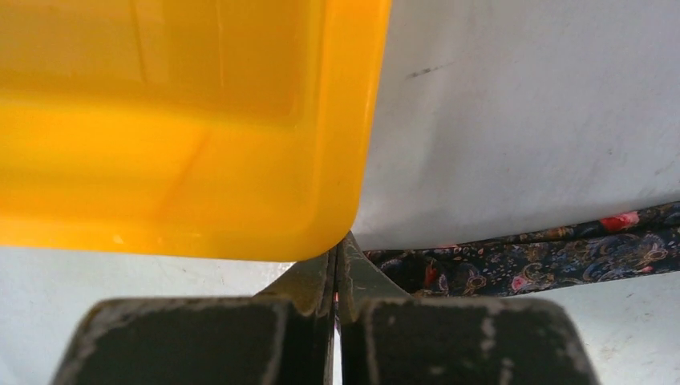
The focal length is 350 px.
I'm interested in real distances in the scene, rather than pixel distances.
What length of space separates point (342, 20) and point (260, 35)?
6.6cm

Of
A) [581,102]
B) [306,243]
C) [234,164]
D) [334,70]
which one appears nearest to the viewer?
[334,70]

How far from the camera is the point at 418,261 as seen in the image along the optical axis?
0.17 meters

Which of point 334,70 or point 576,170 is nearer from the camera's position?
point 334,70

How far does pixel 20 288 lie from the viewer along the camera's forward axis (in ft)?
0.58

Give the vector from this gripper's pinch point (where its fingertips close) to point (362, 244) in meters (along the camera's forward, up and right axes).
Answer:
(0.023, -0.008, 0.013)

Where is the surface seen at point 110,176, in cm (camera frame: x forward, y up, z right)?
(10.1, 0.5, -6.9)

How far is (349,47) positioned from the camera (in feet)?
0.22

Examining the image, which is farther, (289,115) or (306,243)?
(289,115)

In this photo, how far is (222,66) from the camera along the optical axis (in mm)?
124

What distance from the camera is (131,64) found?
12.2cm

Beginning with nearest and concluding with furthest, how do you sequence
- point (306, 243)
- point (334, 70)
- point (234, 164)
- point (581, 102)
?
1. point (334, 70)
2. point (306, 243)
3. point (234, 164)
4. point (581, 102)

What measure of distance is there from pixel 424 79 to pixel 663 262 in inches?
6.22

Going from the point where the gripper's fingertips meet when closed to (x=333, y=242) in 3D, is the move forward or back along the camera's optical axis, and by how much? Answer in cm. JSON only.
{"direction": "back", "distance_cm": 5.9}

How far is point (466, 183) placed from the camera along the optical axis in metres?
0.16

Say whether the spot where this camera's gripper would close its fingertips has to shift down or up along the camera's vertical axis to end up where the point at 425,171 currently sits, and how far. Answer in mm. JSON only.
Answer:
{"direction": "up", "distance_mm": 27}

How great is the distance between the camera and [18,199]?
0.287 ft

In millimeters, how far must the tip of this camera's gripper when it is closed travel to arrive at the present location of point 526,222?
96

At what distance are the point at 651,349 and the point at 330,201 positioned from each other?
279mm

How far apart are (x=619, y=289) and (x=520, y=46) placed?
163mm

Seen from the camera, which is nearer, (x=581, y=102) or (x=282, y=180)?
(x=282, y=180)

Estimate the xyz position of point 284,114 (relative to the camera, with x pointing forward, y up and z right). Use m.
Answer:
(0.132, 0.030, -0.022)

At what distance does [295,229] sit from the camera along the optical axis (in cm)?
8.7

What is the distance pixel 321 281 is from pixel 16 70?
13.2 centimetres

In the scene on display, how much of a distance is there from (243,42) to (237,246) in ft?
0.24

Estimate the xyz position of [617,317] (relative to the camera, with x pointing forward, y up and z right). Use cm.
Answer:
(21.3, -7.7, 17.2)

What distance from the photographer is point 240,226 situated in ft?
0.28
